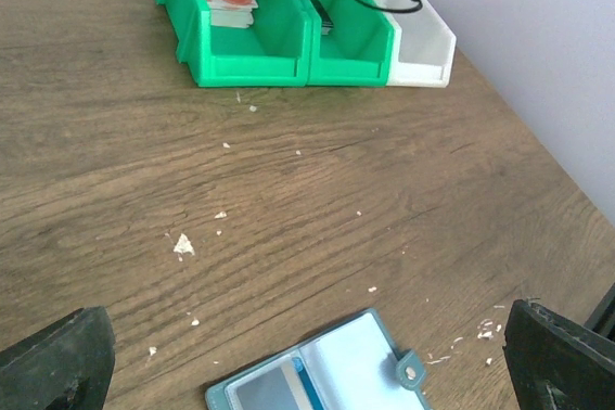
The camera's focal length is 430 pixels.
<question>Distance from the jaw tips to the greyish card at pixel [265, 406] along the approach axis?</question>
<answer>11.4 cm</answer>
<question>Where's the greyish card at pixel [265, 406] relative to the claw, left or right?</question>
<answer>left</answer>
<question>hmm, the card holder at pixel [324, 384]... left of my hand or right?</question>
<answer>right</answer>
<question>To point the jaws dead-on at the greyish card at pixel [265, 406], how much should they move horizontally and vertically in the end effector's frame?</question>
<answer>2.8 cm left, then 18.0 cm down</answer>
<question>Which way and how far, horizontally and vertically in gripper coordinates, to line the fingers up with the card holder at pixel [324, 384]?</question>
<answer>1.2 cm right, then 19.0 cm down</answer>
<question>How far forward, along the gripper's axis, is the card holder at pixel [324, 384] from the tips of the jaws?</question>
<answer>14.0 cm</answer>
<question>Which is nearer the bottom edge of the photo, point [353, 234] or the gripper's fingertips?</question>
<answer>the gripper's fingertips</answer>
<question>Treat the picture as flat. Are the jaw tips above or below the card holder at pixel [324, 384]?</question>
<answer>above</answer>
